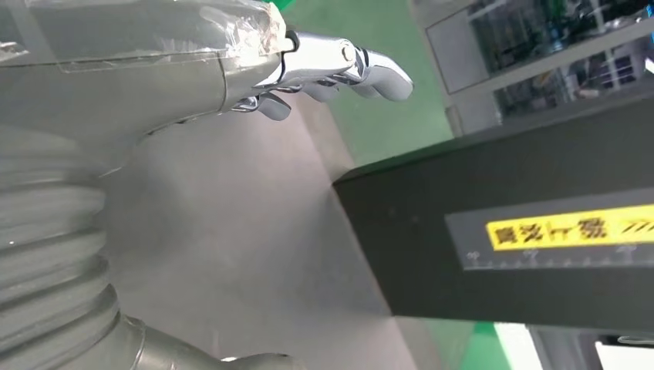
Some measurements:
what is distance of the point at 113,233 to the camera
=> 16.2 cm
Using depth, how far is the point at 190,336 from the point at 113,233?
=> 7.0 cm
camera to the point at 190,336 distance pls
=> 18.3 cm
